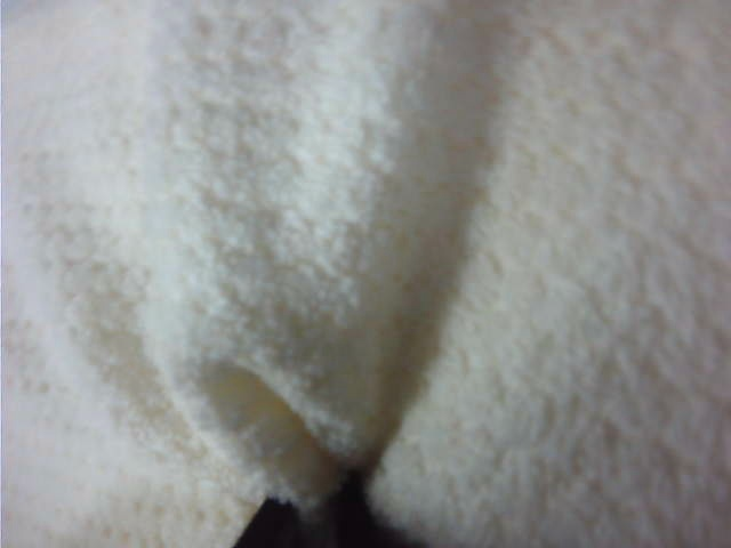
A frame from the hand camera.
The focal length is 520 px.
Between pixel [16, 345] and pixel [360, 227], the lens is nearest to pixel [360, 227].
Relative to the camera, pixel [241, 112] sits at a depth of 10.5 cm.
Seen from the camera, pixel [382, 90] lies at a depth of 9.3 cm.
